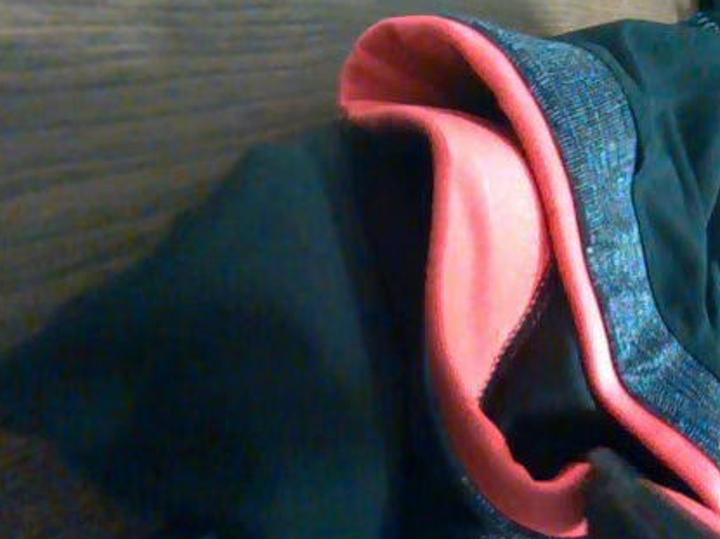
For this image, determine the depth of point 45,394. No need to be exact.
102 millimeters.

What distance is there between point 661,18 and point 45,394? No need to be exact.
385 millimeters.

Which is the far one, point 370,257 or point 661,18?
Point 661,18.

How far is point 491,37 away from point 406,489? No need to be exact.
97 millimeters.

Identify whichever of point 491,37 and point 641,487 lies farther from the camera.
Point 491,37.

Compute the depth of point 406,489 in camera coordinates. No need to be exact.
110 millimeters.

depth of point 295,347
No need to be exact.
108 millimeters.

